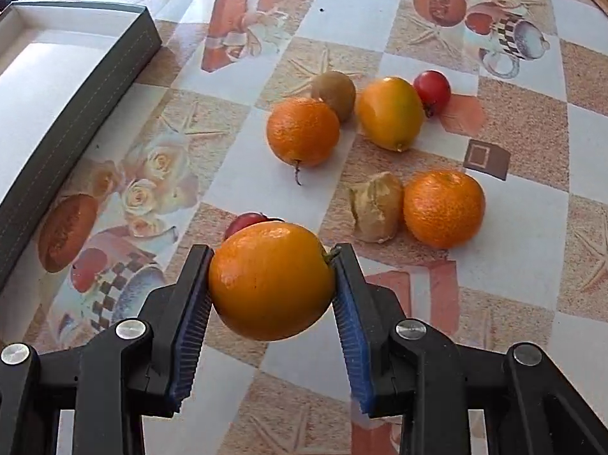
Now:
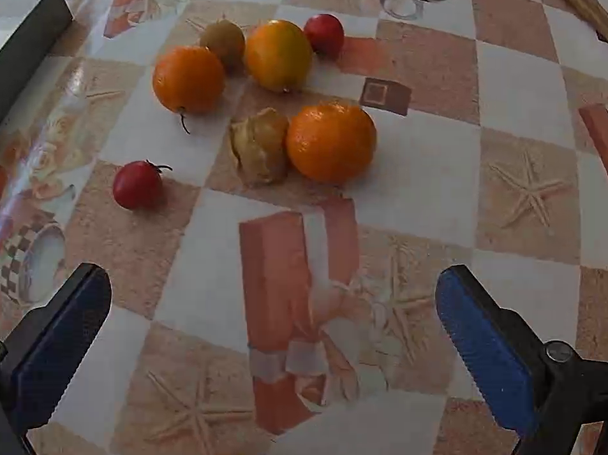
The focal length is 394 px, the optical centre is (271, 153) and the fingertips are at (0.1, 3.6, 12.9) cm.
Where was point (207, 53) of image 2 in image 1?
[323, 106]
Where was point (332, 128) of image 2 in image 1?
[450, 198]
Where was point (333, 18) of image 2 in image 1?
[441, 76]
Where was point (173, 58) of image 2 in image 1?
[289, 108]
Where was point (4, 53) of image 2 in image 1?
[95, 77]
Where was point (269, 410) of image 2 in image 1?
[364, 454]
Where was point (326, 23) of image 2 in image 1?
[435, 81]
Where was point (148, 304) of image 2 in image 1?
[255, 353]
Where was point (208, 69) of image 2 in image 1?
[325, 124]
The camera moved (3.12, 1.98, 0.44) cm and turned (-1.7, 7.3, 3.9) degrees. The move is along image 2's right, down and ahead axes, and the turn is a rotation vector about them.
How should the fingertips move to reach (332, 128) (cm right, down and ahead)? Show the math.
In image 1: (450, 198)
Lens distortion: too large to triangulate
Depth ≈ 15.6 cm
Right of the camera = (x - centre x) · depth / focal length = (332 - 271) · 15.6 / 394 = 2.4 cm
Down from the camera = (y - centre y) · depth / focal length = (128 - 153) · 15.6 / 394 = -1.0 cm
From the fingertips = (right, down, depth) - fingertips = (2.4, -1.0, 15.6) - (0.1, 3.6, 12.9) = (2.3, -4.6, 2.7) cm
Between the fingers? no
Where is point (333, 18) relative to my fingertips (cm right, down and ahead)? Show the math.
In image 1: (441, 76)
Lens distortion: too large to triangulate
Depth ≈ 20.5 cm
Right of the camera ≈ 3.4 cm
Down from the camera ≈ -7.4 cm
From the fingertips = (right, down, depth) - fingertips = (3.4, -7.4, 20.5) - (0.1, 3.6, 12.9) = (3.3, -11.0, 7.6) cm
Between the fingers? no
